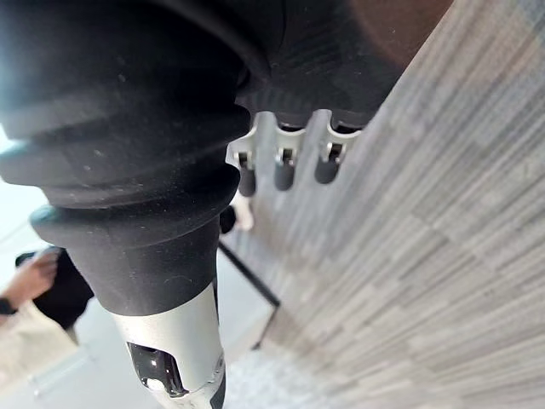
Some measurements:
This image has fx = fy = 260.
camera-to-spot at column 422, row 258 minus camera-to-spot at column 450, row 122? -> The spot at column 422, row 258 sits 18.7 cm further back.
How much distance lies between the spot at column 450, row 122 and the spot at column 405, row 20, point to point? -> My estimate is 56.6 cm.
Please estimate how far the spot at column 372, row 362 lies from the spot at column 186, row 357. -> Best guess: 124.5 cm.
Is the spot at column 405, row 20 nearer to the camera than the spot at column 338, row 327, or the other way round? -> Closer: the spot at column 405, row 20
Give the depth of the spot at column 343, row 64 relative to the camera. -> 7.9 cm from the camera.
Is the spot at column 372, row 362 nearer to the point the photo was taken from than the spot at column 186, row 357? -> Nope.
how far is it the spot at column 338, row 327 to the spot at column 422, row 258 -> Estimated: 59.2 cm.
